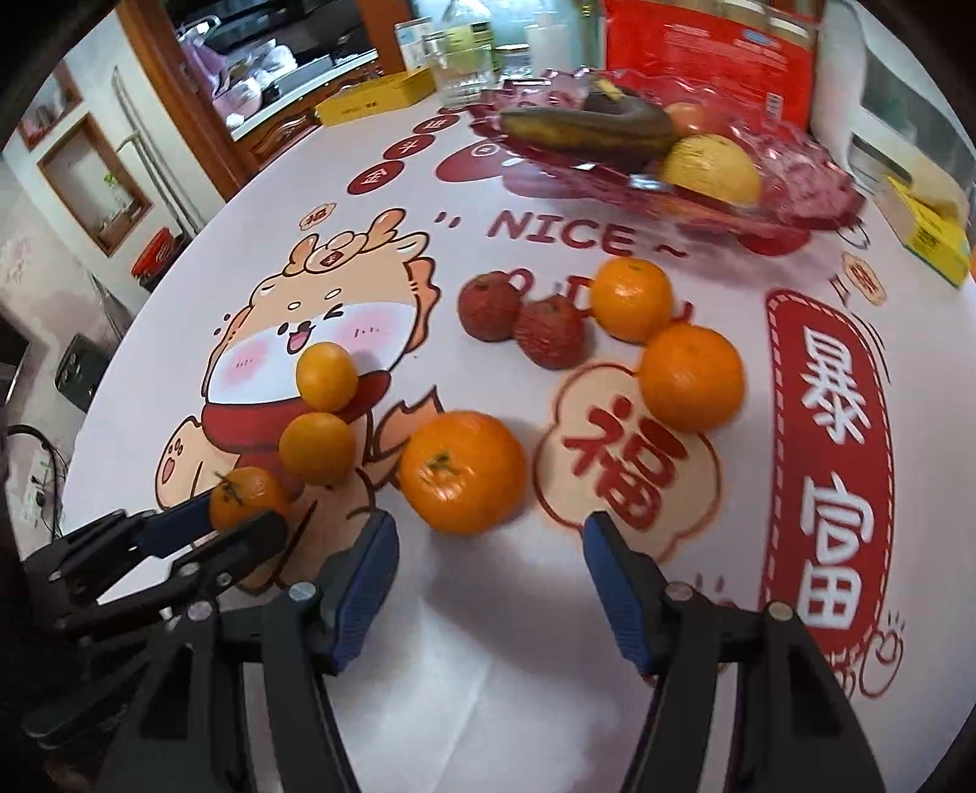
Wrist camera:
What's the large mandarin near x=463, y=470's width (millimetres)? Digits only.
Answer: 43
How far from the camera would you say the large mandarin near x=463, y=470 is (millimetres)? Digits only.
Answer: 116
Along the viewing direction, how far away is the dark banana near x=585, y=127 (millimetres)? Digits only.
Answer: 132
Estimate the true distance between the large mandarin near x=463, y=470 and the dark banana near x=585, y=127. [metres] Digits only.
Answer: 0.163
